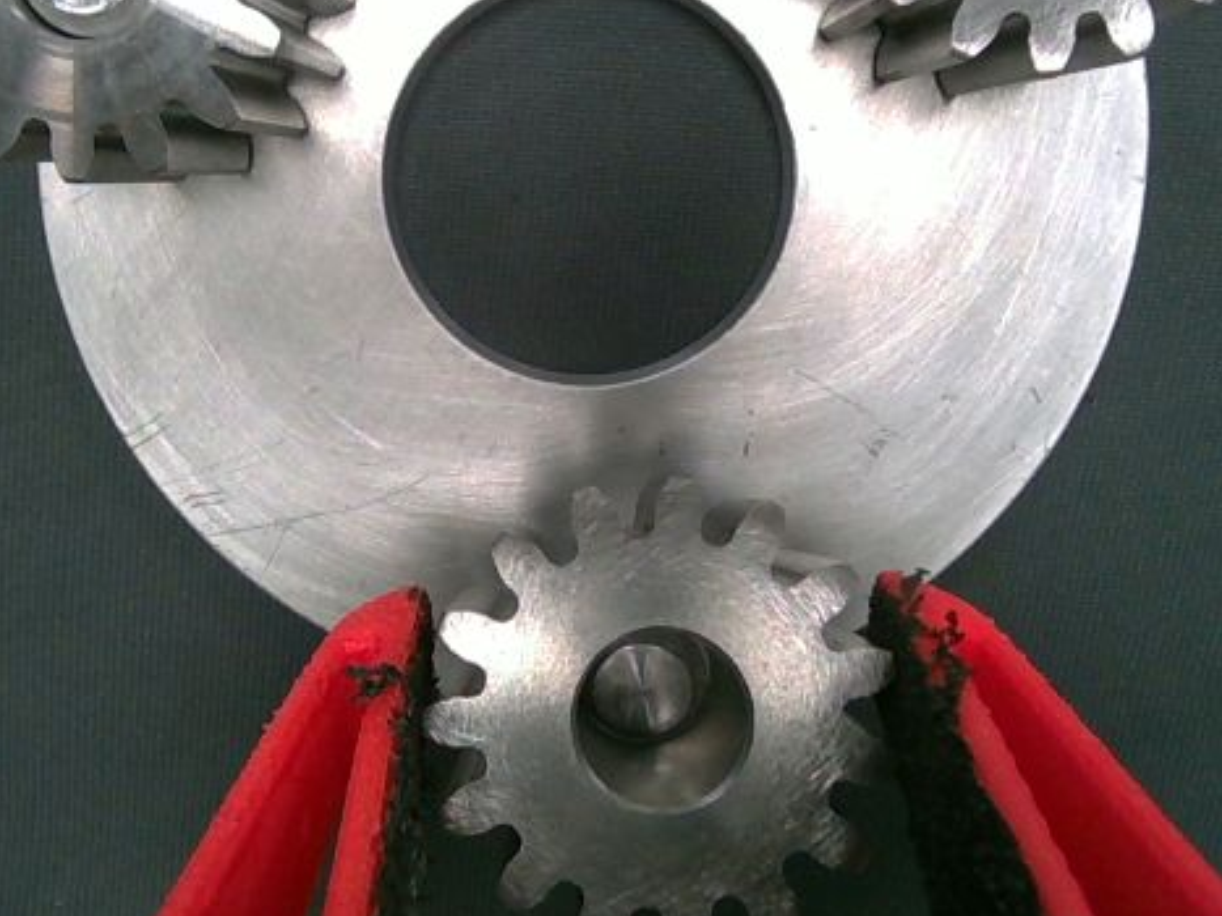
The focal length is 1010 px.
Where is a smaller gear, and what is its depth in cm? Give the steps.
Location: (663, 728)
Endpoints: (479, 693), (872, 758)
Apparent span = √((872 - 479)² + (758 - 693)²) = 398 px
True span ≈ 3.3 cm
Distance = focal length × true span / apparent span = 1010 × 3.3 / 398 = 8.4 cm
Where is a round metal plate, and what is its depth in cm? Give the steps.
Location: (901, 375)
Endpoints: (43, 177), (1142, 177)
Apparent span = 1142 - 43 = 1099 px
True span ≈ 13.7 cm
Distance = focal length × true span / apparent span = 1010 × 13.7 / 1099 = 12.6 cm
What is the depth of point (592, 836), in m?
0.083
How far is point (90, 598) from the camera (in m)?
0.140
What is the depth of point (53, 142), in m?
0.097
